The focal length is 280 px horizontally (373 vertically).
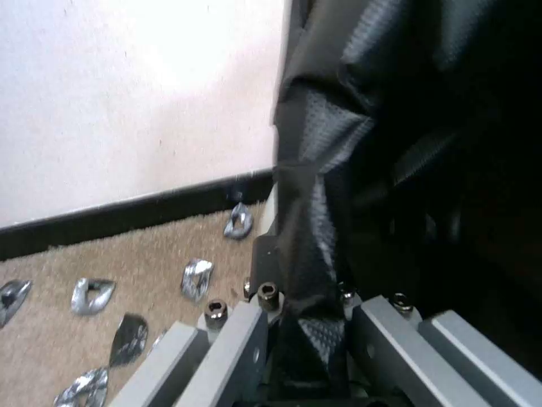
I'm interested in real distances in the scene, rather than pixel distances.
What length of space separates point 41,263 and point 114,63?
0.325 m

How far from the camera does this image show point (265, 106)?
0.458 m

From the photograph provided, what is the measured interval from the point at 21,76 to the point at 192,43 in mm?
223

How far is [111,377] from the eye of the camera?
0.384 m

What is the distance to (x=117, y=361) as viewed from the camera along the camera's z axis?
396mm

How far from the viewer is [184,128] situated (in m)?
0.447

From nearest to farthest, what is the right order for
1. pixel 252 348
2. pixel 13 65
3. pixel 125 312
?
pixel 252 348 < pixel 13 65 < pixel 125 312

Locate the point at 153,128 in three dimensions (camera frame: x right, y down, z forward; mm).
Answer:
(-186, -93, 435)

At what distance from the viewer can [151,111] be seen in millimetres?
419

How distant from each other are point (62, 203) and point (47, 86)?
16.5cm

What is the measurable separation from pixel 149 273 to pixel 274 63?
13.14 inches

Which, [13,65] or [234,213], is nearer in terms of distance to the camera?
[13,65]

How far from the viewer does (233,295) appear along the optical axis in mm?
446

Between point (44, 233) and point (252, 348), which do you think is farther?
point (44, 233)

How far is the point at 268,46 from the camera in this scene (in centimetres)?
40.4

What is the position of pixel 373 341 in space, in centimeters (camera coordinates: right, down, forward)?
(3.2, 3.2, 8.6)

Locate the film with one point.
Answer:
(307, 271)

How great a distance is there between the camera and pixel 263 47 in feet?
1.324
